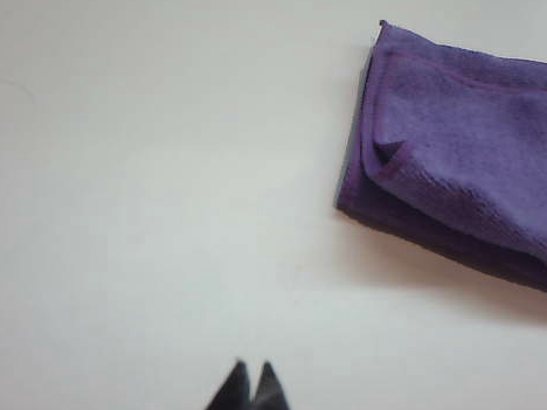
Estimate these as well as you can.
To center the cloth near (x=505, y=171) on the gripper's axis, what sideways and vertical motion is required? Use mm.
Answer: right 109 millimetres, then down 51 millimetres
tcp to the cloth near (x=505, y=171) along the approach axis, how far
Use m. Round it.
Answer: approximately 0.17 metres
